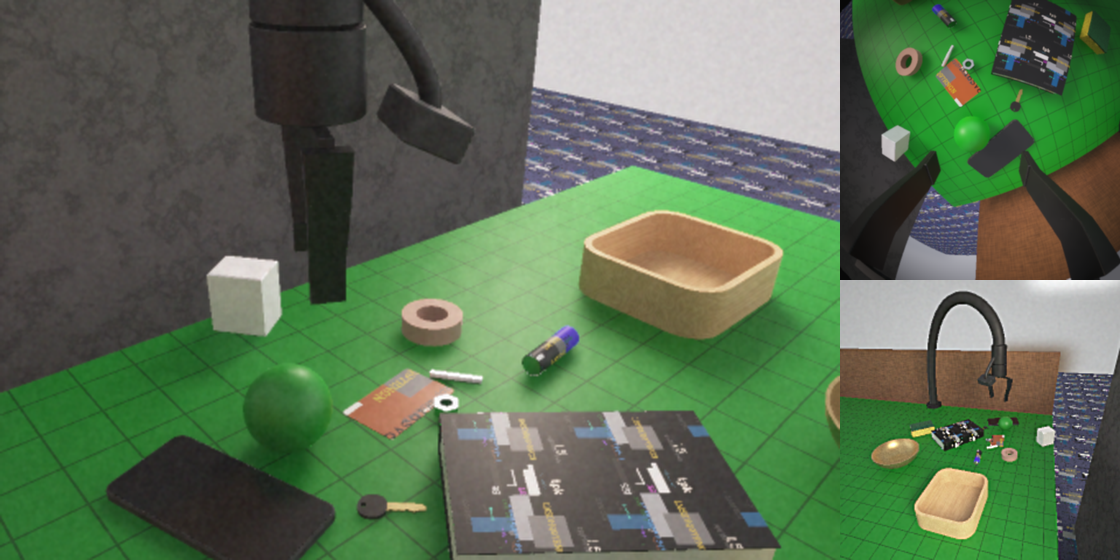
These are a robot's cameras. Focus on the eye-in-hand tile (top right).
[request] In the left-right direction, how far is the block @ [895, 142] from the fingers? Round it. Say it as you would aloud.
[reply] left seven inches
[request] fingers -> the card: lateral, vertical, depth? Round it. Say it as you would aloud.
[reply] left two inches; up three inches; forward six inches
[request] Which is the shorter reach from the fingertips, the phone or the driver bit?
[reply] the phone
[request] Distance the end effector must still advance to draw level with the nut? Round it. Say it as you would aloud.
[reply] six inches
